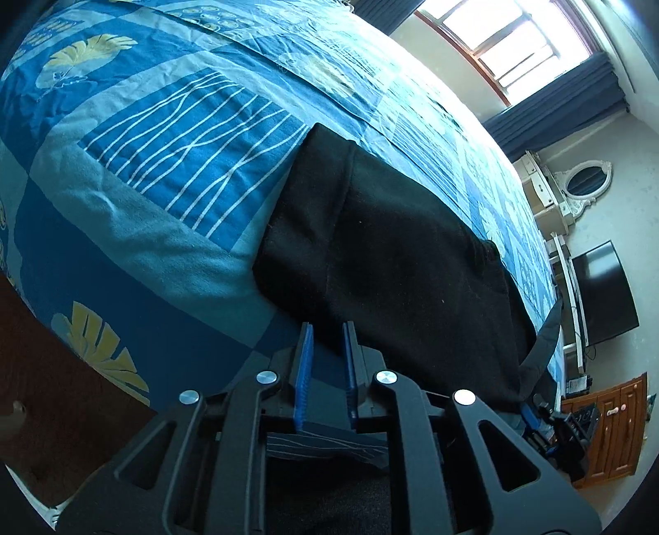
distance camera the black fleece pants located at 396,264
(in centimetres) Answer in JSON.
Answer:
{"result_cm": 17.3}
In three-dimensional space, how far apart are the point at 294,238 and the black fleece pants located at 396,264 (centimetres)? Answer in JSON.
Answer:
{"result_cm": 7.5}
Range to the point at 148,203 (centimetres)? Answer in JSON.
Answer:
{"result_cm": 11.6}
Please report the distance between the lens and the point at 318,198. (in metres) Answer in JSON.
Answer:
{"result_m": 0.159}
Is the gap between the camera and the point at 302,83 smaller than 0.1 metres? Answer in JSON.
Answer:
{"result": false}
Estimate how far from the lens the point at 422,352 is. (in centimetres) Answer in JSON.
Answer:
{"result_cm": 15.8}
